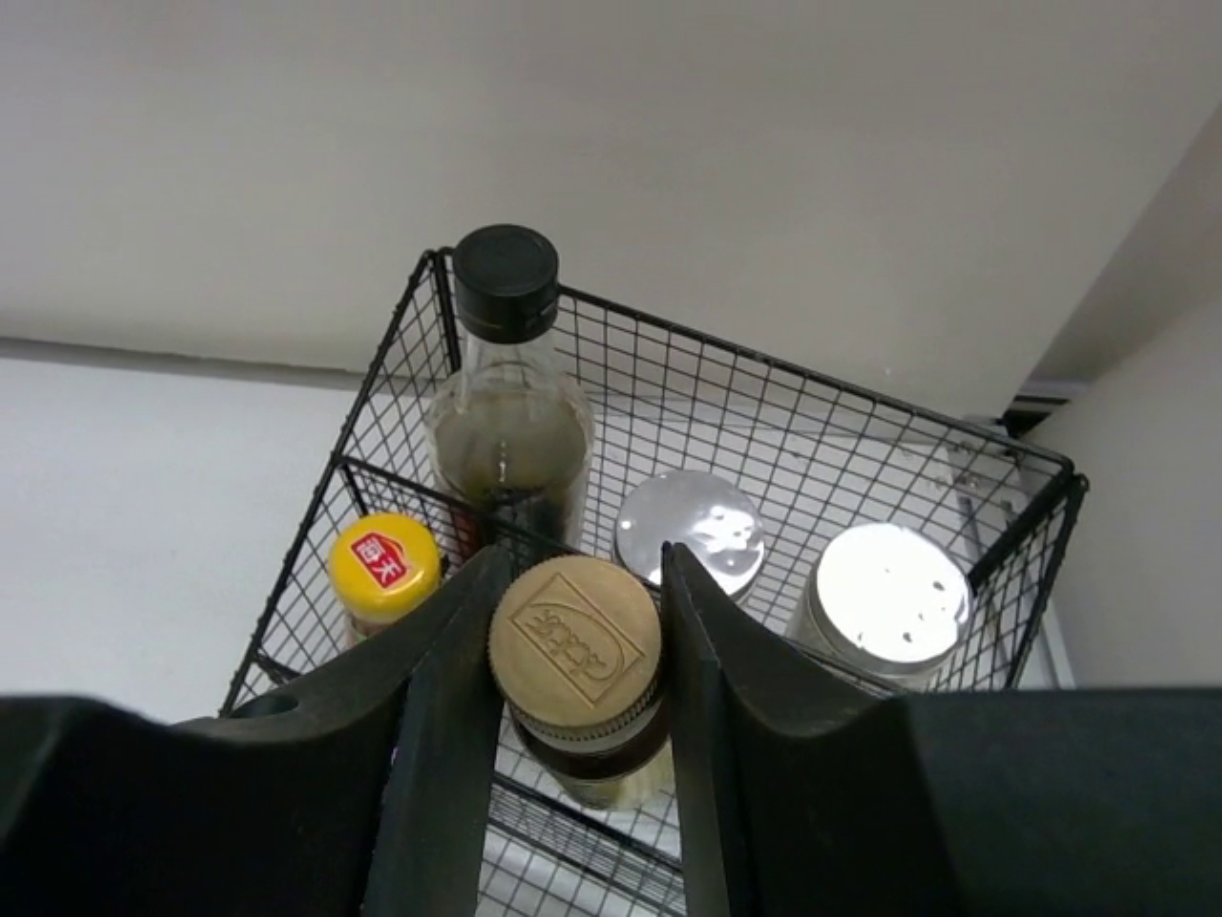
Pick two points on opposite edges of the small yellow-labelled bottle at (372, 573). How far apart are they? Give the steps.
Real size ~ 3.2 cm
Endpoints: (336, 592), (435, 543)
Apparent size = sqrt((435 - 336)**2 + (592 - 543)**2) = 110 px
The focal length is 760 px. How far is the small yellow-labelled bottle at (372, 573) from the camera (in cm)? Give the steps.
Depth = focal length * real size / apparent size = 760 * 3.2 / 110 = 22.1 cm
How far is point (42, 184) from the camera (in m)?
0.460
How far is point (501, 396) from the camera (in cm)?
25.5
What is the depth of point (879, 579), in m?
0.278
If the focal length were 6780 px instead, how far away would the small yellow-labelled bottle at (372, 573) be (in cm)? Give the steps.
Depth = focal length * real size / apparent size = 6780 * 3.2 / 110 = 197.2 cm
